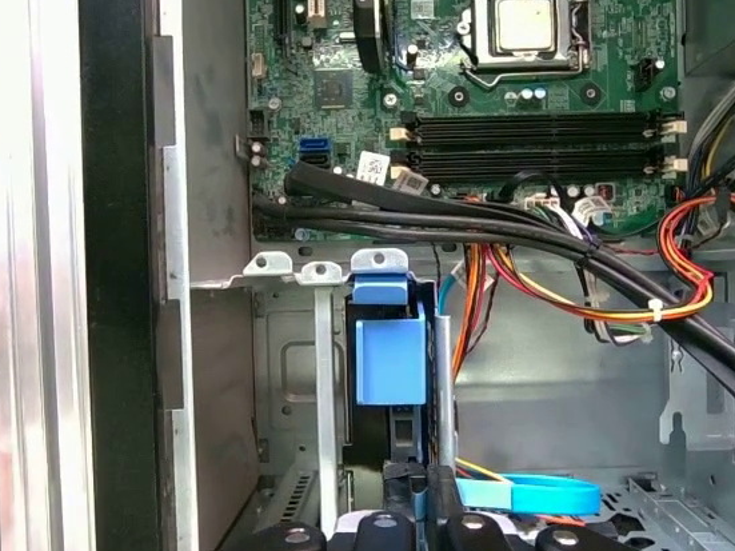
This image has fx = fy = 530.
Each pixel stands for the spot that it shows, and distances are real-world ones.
How far is the spot at column 458, row 24 away from the spot at column 310, row 284?
About 0.208 m.
The spot at column 664, row 251 closer than the spot at column 10, row 60? Return a boolean.
True
Does the camera see the spot at column 458, row 24 at a greater distance than the spot at column 310, row 284? Return a boolean.
True
Along the viewing direction, how far away is the spot at column 703, row 144?
Estimated at 0.284 m.
Can you tell how far the spot at column 482, row 6 is from the camera?
I'd say 0.294 m.
